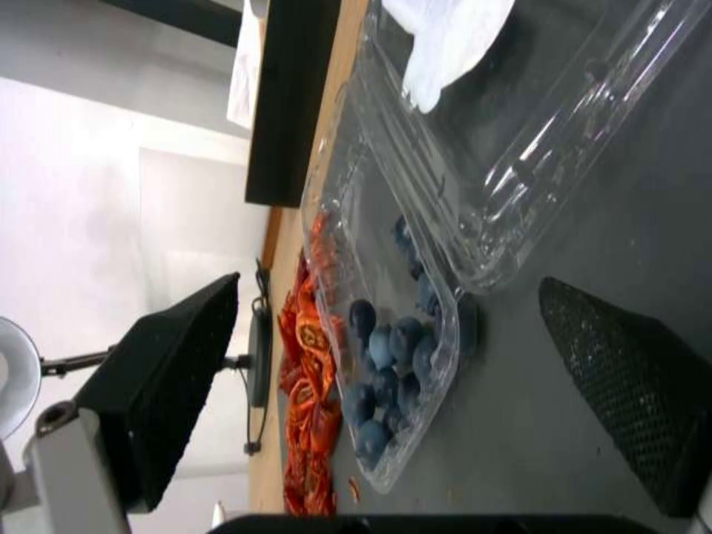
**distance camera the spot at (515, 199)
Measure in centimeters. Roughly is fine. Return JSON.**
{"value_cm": 15}

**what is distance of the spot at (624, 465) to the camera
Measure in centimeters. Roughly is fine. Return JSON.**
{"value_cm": 11}

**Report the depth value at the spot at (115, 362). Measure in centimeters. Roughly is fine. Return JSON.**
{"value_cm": 8}

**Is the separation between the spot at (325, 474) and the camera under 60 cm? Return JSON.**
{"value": true}

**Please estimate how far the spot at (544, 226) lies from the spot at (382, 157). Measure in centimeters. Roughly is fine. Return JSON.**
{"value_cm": 14}

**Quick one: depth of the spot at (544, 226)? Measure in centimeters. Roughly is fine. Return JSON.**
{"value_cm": 14}

